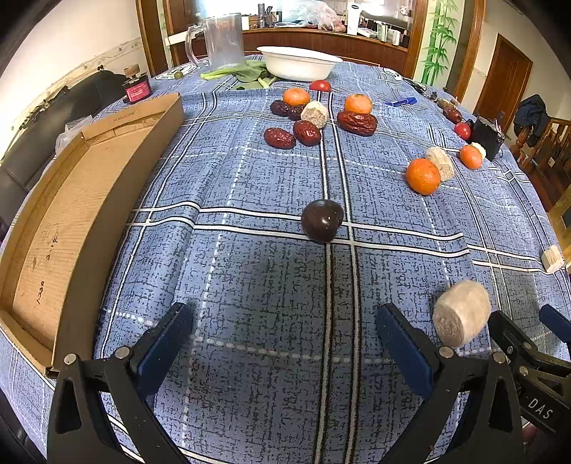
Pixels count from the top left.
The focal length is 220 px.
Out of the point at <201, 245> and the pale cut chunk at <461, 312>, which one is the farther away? The point at <201, 245> is farther.
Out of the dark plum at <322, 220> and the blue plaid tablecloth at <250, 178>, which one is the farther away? The blue plaid tablecloth is farther.
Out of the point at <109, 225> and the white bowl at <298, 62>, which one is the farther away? The white bowl at <298, 62> is farther.
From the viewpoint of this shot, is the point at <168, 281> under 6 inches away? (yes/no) yes
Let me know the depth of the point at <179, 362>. I'd estimate 9.4 centimetres.
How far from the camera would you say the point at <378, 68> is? Looks like 40.7 centimetres.
